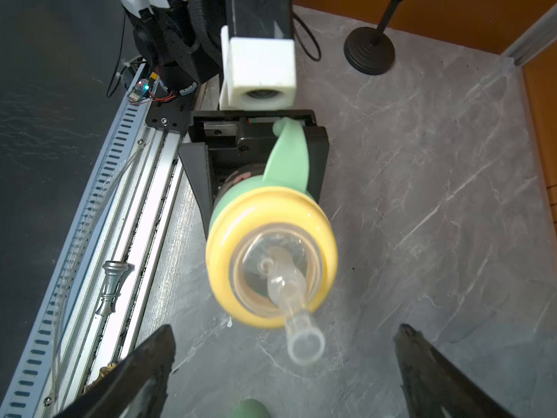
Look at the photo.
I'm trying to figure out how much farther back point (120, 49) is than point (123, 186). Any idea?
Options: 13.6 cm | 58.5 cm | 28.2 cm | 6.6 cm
6.6 cm
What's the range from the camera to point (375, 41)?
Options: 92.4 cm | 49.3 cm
49.3 cm
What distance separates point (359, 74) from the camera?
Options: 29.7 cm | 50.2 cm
50.2 cm
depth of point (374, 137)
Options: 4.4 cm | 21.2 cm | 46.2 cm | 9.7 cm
46.2 cm
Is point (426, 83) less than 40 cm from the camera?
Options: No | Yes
No
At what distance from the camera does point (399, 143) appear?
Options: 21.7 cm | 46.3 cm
46.3 cm
